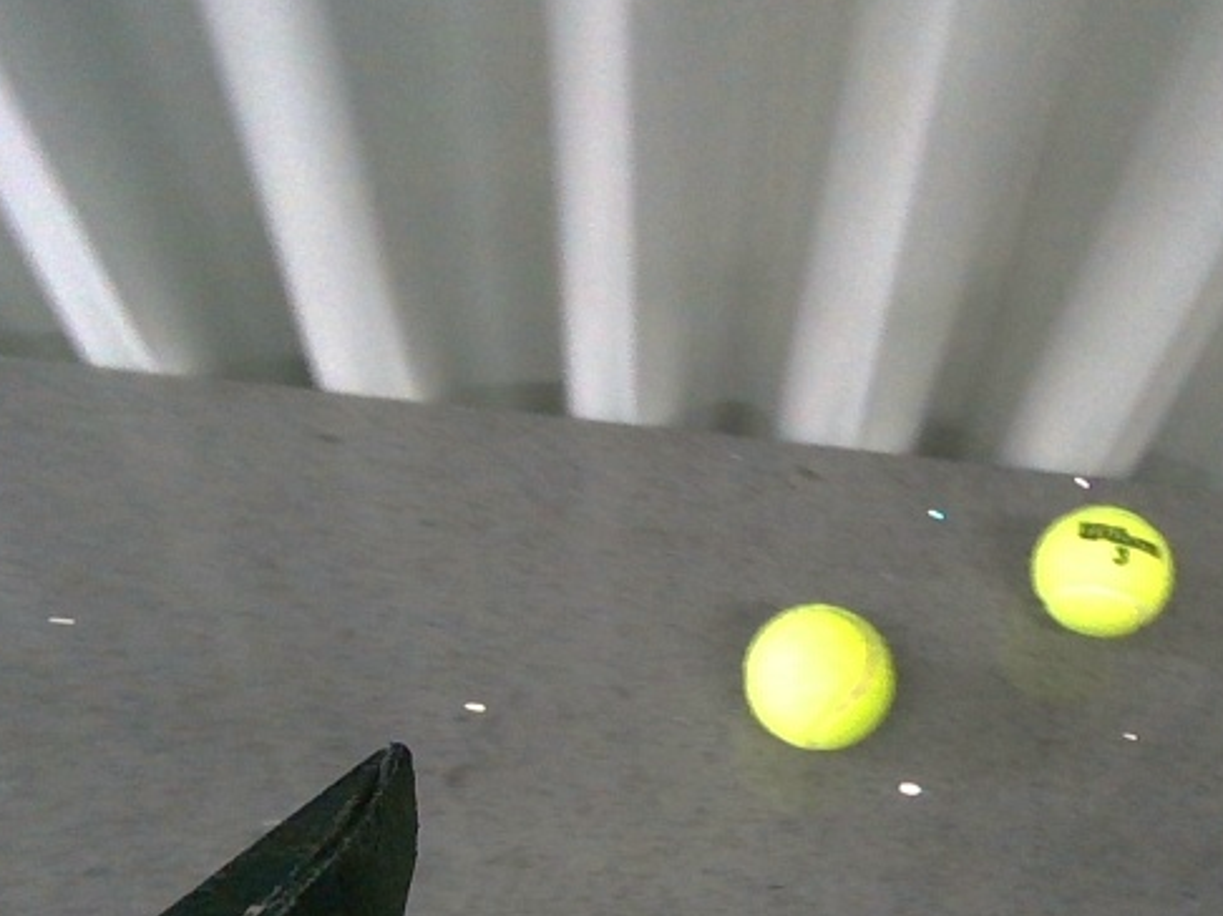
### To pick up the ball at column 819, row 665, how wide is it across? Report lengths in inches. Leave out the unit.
2.6

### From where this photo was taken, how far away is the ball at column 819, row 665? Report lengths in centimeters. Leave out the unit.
43.0

